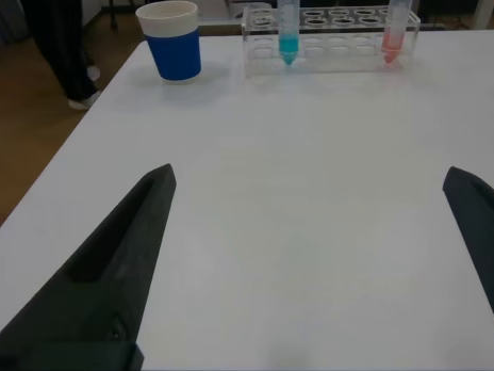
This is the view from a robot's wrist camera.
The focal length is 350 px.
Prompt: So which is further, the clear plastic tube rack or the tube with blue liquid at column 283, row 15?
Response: The clear plastic tube rack.

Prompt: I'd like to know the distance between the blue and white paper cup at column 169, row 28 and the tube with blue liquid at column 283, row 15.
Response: Approx. 146 mm.

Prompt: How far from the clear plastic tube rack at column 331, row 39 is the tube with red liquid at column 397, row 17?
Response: Approx. 113 mm.

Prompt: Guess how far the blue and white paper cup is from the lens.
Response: Approx. 424 mm.

